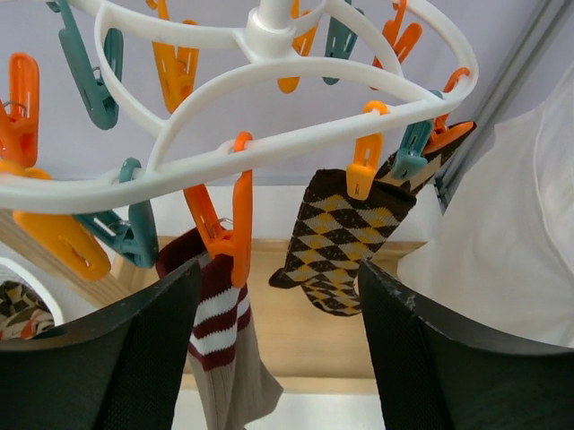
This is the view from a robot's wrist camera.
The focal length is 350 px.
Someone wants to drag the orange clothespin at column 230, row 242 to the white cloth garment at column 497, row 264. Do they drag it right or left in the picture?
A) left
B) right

B) right

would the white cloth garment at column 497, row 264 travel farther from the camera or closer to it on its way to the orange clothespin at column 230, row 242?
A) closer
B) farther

A) closer

